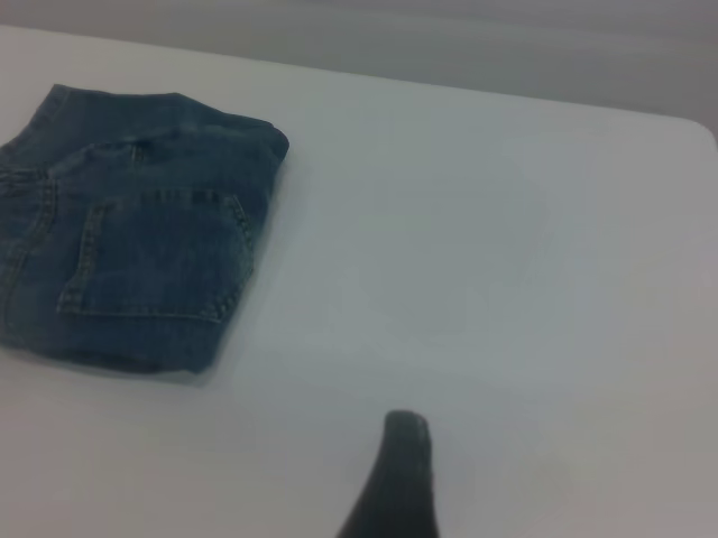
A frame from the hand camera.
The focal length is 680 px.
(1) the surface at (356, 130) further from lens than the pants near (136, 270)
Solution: yes
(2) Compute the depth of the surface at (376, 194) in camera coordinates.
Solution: 613mm
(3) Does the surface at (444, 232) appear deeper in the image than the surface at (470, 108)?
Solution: no
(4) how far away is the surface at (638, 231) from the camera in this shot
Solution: 597mm
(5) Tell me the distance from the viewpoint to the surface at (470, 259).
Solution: 569mm
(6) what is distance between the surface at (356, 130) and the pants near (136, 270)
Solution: 275mm
